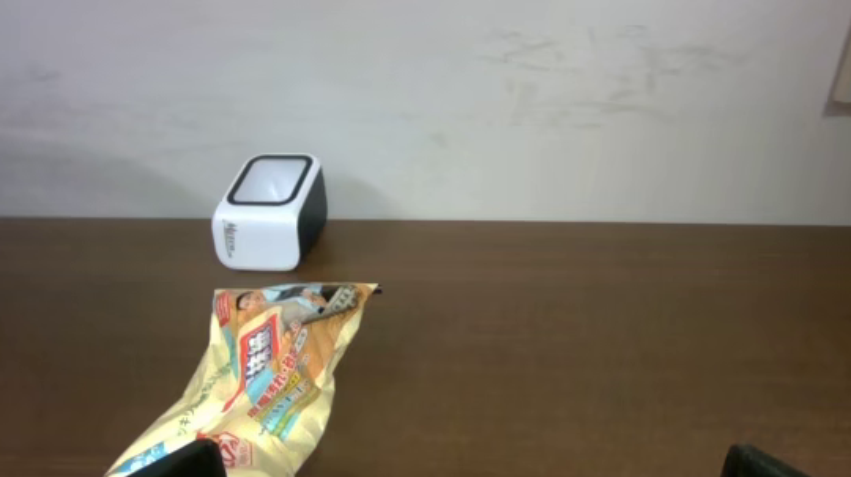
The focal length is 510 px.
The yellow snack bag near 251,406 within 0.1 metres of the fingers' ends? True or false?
False.
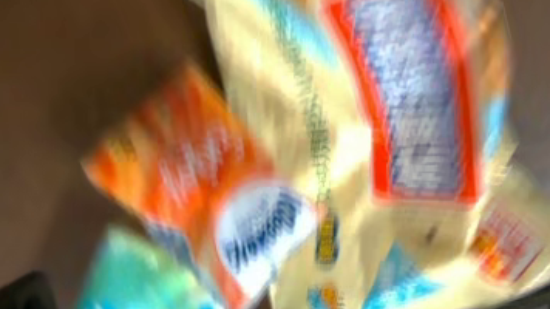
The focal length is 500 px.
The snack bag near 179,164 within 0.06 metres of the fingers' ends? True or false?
False.
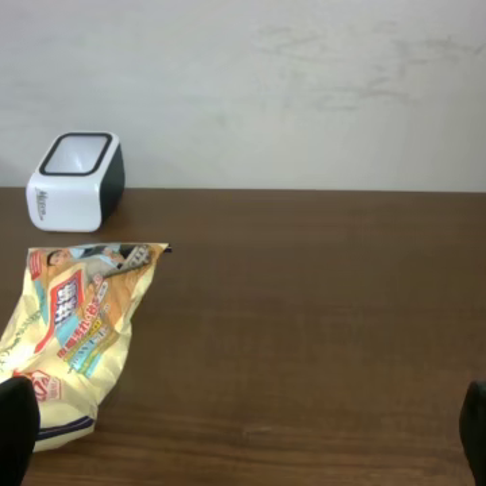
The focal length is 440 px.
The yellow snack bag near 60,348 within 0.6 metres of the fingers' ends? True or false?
True.
